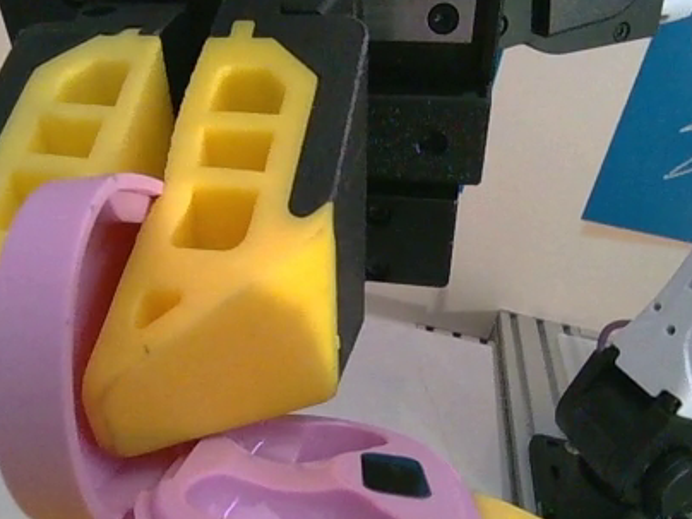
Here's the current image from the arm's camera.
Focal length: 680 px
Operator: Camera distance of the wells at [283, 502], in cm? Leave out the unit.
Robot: 7.3
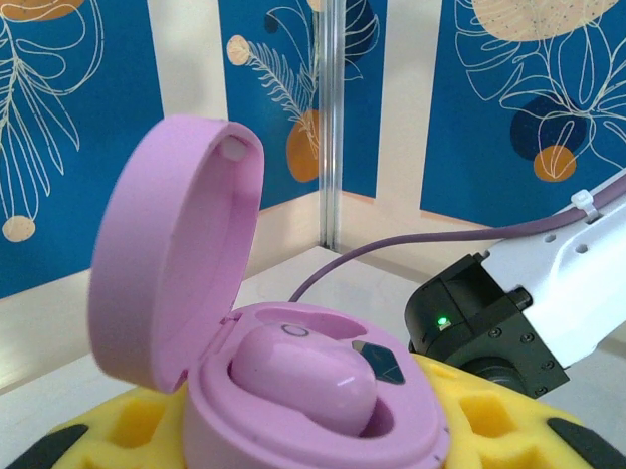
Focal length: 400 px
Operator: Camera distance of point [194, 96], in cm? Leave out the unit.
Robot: 65.5
